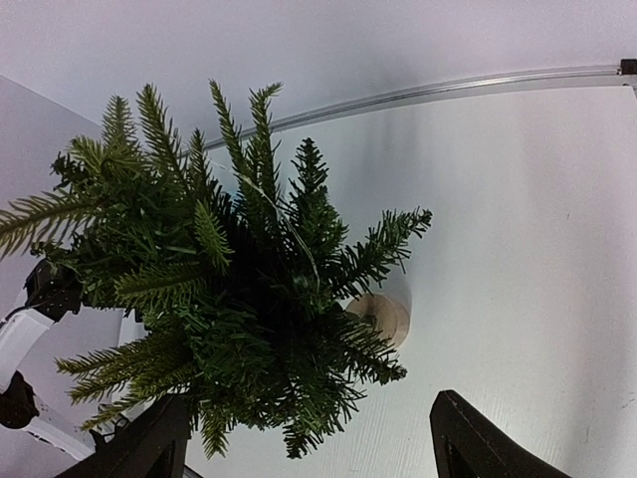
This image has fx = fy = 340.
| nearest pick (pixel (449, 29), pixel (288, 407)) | pixel (288, 407) |
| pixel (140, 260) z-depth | 155 millimeters |
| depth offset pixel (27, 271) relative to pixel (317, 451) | 188 millimeters |
